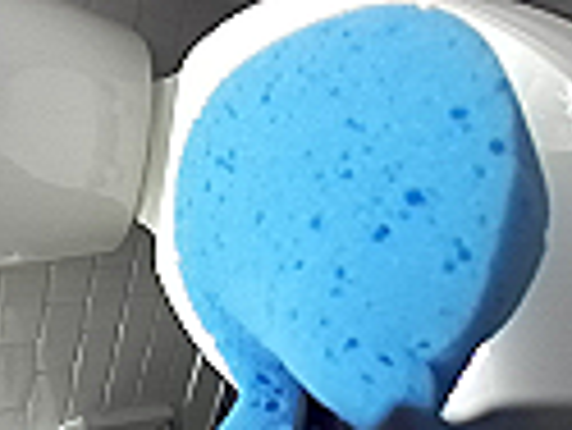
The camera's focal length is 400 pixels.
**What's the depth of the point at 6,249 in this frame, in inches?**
About 20.1 in.

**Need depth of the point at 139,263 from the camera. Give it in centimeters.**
I'd estimate 85.7 cm.

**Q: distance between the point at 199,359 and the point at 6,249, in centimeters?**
Approximately 68.2 cm.

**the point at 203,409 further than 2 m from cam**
no

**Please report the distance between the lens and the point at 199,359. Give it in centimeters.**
Depth: 108.2 cm.

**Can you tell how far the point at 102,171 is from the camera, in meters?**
The camera is 0.529 m from the point at 102,171.

